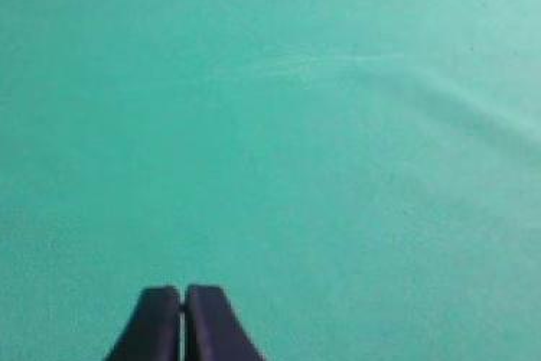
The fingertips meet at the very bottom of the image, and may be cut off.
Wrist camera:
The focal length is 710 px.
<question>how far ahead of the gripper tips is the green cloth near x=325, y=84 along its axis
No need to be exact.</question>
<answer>0.26 meters</answer>
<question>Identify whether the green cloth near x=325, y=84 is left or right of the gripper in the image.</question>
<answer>right</answer>
